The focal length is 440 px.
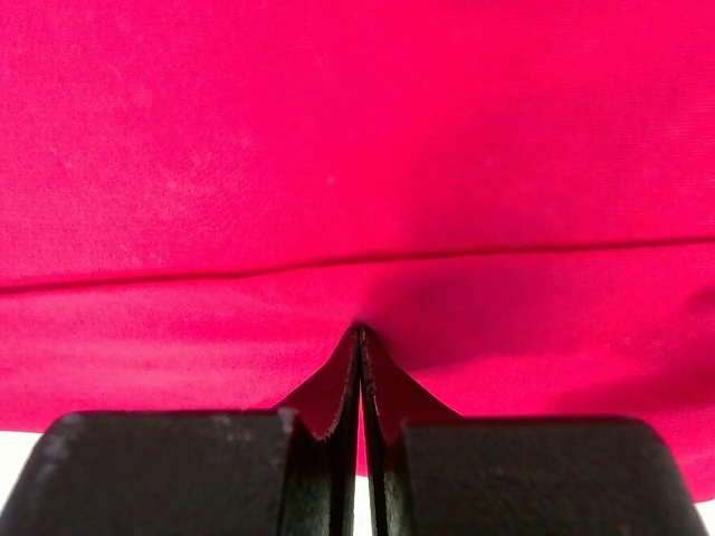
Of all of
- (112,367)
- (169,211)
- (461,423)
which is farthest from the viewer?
(112,367)

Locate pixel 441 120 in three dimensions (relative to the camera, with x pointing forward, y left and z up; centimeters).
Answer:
(10.8, -1.9, 3.8)

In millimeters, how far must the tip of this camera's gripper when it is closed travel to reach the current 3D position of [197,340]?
62

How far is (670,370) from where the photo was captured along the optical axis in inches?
5.68

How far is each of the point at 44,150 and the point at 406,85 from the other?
0.10 meters

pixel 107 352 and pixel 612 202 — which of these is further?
pixel 107 352

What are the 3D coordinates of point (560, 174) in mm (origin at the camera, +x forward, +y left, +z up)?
(113, -50, 26)

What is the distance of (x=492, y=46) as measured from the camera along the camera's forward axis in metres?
0.10

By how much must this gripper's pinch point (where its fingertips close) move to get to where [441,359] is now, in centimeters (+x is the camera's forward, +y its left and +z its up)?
(0.3, -2.7, -1.1)

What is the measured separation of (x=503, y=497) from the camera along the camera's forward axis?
1.19 inches

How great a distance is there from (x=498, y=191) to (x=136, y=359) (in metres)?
0.15

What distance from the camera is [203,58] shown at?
10.6cm

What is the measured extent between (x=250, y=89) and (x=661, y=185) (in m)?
0.11

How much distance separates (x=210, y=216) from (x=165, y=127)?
27mm

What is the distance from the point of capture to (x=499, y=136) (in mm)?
109

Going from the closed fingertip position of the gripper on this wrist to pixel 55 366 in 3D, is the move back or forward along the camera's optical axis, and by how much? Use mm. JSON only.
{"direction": "forward", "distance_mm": 31}

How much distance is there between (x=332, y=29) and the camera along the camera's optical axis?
0.327 feet

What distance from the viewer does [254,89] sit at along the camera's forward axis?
0.11 m

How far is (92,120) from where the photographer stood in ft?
0.39

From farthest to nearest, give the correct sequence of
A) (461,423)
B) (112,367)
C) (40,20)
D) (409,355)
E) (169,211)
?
(112,367) > (409,355) > (169,211) > (40,20) > (461,423)

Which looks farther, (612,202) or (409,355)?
(409,355)

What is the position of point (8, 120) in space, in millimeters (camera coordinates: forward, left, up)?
(120, 99, 43)

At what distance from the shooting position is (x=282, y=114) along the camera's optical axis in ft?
0.37

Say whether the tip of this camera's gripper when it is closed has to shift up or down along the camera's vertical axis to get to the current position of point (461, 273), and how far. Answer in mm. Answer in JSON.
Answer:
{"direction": "up", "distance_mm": 19}

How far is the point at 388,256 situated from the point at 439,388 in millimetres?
58

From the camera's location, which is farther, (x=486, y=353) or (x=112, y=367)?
(x=112, y=367)

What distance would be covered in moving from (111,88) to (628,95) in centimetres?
12.8
